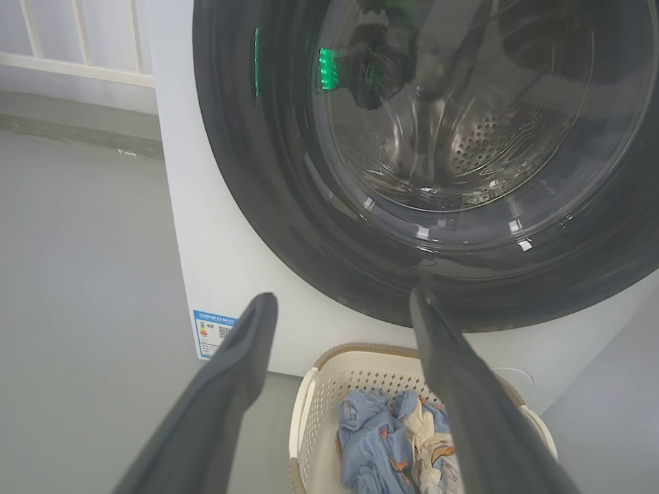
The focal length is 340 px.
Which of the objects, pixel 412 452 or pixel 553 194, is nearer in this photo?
pixel 553 194

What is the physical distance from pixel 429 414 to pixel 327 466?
15.3 cm

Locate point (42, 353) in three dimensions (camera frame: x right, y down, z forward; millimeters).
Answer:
(-453, 169, 552)

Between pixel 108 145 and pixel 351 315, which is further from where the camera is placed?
pixel 108 145

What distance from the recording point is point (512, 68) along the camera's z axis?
29.1 centimetres

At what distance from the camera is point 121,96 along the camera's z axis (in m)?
1.174

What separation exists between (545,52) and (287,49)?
22.3 centimetres

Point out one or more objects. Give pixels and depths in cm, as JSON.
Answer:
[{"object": "door", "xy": [271, 172], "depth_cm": 32.3}, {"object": "white railing", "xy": [37, 61], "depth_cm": 105.2}]

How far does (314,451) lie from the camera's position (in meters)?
0.432

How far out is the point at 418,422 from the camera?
45.9 centimetres

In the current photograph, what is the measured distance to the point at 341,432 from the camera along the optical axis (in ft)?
1.479

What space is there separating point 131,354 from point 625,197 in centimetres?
68.9

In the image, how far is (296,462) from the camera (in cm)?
34.0

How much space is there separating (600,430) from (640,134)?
543 millimetres

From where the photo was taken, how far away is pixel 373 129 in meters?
0.343

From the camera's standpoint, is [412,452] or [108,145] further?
[108,145]

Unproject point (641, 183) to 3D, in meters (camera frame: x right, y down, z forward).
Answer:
(0.273, -0.056, 0.271)

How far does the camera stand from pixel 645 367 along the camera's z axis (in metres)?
0.675
